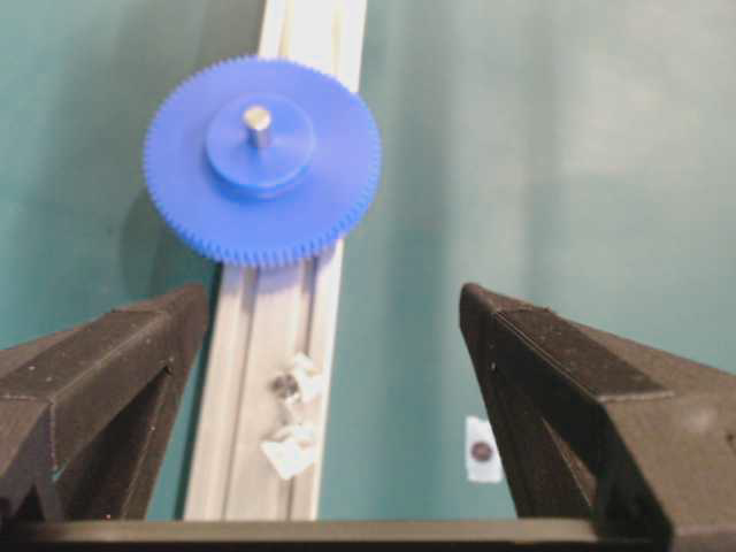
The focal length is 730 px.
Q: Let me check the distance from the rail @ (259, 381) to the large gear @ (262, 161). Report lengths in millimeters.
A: Around 105 mm.
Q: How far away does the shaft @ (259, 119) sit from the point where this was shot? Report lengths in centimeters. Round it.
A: Somewhere near 34 cm.
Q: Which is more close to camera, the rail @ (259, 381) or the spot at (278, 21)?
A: The closer one is the rail @ (259, 381).
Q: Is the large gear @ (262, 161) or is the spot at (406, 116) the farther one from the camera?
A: That would be the spot at (406, 116).
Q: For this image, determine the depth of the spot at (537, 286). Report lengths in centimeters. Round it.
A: About 41 cm.
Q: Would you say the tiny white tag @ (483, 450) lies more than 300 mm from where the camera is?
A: yes
